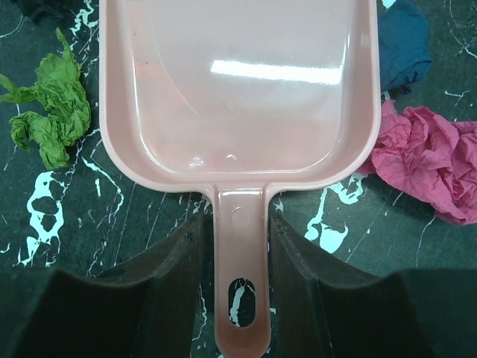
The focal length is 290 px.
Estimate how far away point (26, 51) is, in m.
0.19
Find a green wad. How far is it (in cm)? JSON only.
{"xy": [65, 108], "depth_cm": 17.6}
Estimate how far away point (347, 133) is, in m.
0.16
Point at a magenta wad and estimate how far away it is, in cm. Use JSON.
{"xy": [432, 156], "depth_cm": 14.1}
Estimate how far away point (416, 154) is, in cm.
14.2
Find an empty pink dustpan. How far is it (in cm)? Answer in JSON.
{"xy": [238, 82], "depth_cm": 16.3}
